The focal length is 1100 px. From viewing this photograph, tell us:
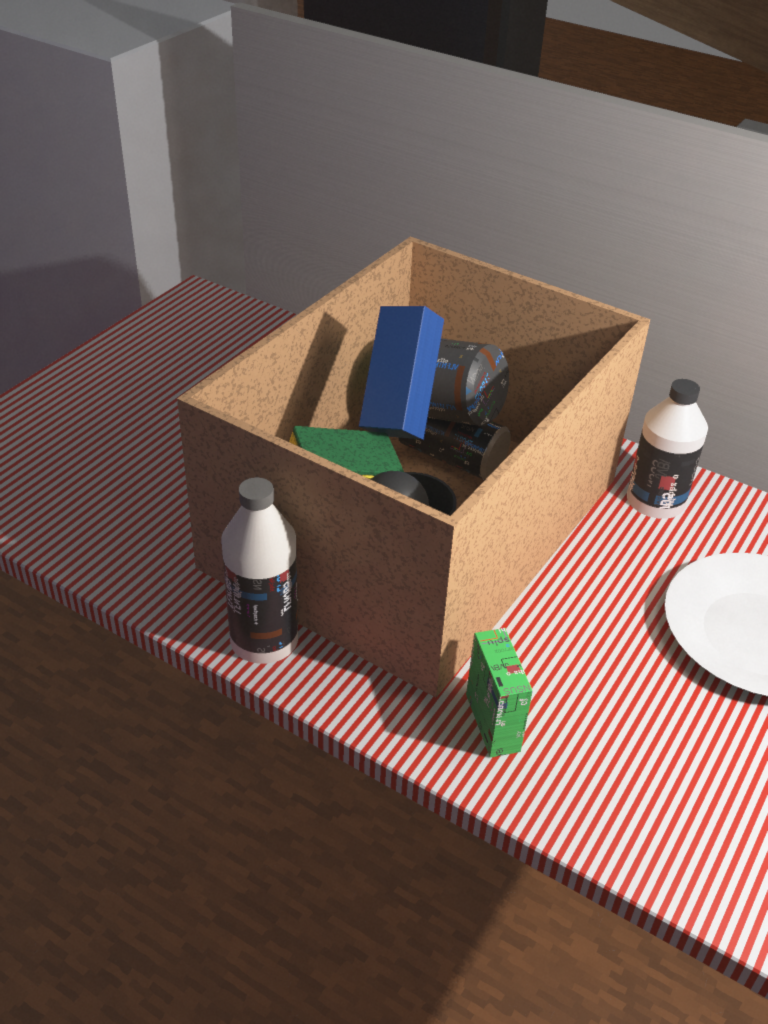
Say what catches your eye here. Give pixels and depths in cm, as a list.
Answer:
- bottle (260, 577): 98.8 cm
- box (498, 692): 93.7 cm

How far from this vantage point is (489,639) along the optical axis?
0.981 m

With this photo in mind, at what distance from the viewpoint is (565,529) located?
1.198m

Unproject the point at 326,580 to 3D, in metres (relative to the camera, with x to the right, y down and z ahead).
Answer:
(-0.054, 0.065, 1.039)

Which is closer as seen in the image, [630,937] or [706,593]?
[706,593]

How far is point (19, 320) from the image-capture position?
2103mm

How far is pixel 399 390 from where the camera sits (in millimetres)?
1076

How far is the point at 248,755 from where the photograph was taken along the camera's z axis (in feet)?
6.726

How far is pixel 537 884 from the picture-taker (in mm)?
1873

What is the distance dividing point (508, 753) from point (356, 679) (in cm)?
16.3

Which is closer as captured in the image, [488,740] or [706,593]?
[488,740]

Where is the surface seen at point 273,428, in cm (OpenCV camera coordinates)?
(-11.7, -8.9, 116.5)

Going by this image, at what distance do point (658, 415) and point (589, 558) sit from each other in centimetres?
17.2

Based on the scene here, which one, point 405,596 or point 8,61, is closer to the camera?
point 405,596

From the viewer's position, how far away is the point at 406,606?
0.991 meters

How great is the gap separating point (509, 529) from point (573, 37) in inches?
187.64

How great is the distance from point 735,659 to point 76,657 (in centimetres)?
149.4

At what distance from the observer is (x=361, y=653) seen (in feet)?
3.518
